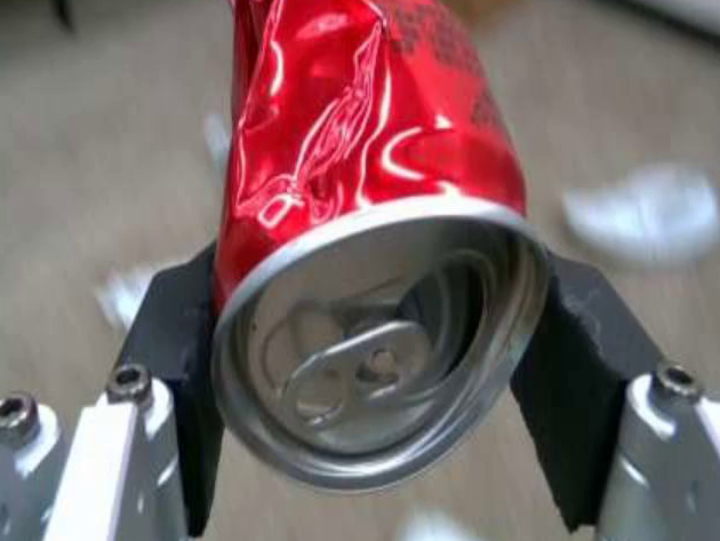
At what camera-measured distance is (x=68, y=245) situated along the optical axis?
0.624m

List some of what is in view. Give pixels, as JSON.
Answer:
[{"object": "crushed red can", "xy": [349, 121]}]

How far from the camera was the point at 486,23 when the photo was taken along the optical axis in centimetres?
119.1

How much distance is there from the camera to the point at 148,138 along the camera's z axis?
766mm

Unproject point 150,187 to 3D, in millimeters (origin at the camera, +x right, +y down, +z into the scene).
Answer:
(-275, -82, 707)

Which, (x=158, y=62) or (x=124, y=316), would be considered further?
(x=158, y=62)

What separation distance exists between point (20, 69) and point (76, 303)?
436mm

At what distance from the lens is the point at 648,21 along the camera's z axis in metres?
1.310

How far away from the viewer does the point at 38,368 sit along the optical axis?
51.9 centimetres

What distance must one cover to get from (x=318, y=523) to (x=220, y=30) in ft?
2.450

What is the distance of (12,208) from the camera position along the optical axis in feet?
2.117

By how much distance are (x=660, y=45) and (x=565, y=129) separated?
0.452 m

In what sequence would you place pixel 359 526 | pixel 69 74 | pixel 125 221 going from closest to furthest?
pixel 359 526 < pixel 125 221 < pixel 69 74

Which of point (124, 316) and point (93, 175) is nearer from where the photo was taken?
point (124, 316)

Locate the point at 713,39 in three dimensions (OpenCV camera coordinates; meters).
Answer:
(0.755, -0.372, 1.246)

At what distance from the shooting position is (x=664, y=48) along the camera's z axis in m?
1.241

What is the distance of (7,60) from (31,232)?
0.353 metres

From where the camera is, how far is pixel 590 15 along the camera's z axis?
4.246ft
